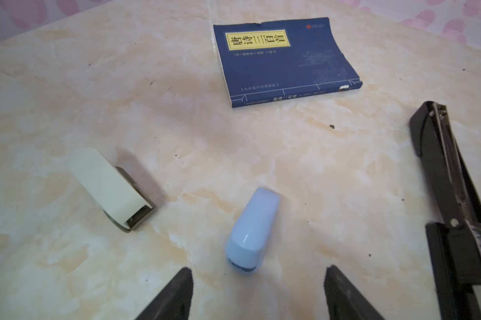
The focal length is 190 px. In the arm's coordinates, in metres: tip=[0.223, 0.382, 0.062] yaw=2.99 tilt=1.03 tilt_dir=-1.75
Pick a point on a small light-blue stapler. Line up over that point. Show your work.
Small light-blue stapler: pixel (254, 231)
Spot straight below the gripper: (252, 284)
Offset right in the picture: about 0.000 m
Offset up in the picture: about 0.027 m
Picture right, in the arm's axes = (cos(yaw), sin(yaw)) = (cos(2.99), sin(2.99)) = (-0.989, 0.151)
Picture up, in the arm's axes = (-sin(yaw), cos(yaw)) = (-0.151, -0.989)
Move = offset right * picture right + offset up * picture up = 0.000 * (-0.989, 0.151) + 0.027 * (-0.151, -0.989) = (-0.004, -0.027) m
Target = tip + move = (0.223, 0.382) + (-0.004, -0.027) = (0.219, 0.355) m
Length of the move = sqrt((-0.004)^2 + (-0.027)^2) = 0.027 m
Lined up before the move (within 0.02 m)? 0.027 >= 0.02, so no
